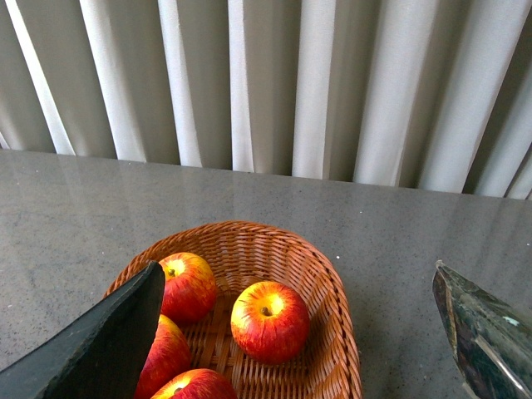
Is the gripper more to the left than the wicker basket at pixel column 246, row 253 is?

no

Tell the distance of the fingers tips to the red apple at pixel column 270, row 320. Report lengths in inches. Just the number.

7.8

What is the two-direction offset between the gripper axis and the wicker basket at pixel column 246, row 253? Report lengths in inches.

1.3 left, 7.7 down

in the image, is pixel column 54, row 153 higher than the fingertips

yes

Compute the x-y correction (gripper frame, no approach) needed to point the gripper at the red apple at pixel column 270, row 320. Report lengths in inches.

0.2 left, 6.2 down

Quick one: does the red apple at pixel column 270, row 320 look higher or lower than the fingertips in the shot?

lower

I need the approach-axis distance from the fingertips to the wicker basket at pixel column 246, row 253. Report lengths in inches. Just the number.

10.0

